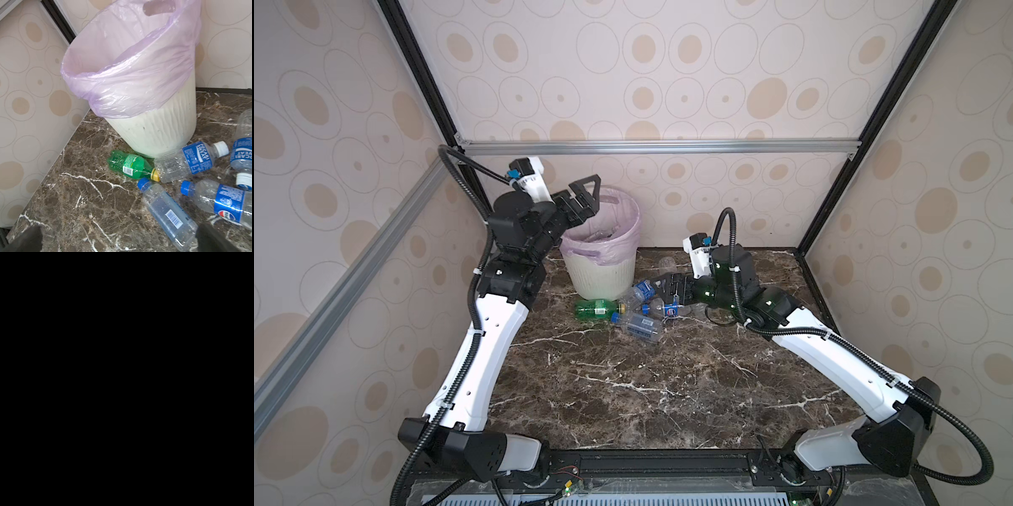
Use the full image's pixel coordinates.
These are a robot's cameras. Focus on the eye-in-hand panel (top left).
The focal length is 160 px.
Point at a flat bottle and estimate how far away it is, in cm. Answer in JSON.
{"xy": [168, 215], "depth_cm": 32.5}
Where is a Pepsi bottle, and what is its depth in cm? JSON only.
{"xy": [232, 205], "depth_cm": 28.6}
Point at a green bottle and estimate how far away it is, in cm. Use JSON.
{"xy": [126, 166], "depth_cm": 42.8}
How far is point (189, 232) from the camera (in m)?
0.295
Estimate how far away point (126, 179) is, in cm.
47.5
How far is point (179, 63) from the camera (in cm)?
25.2
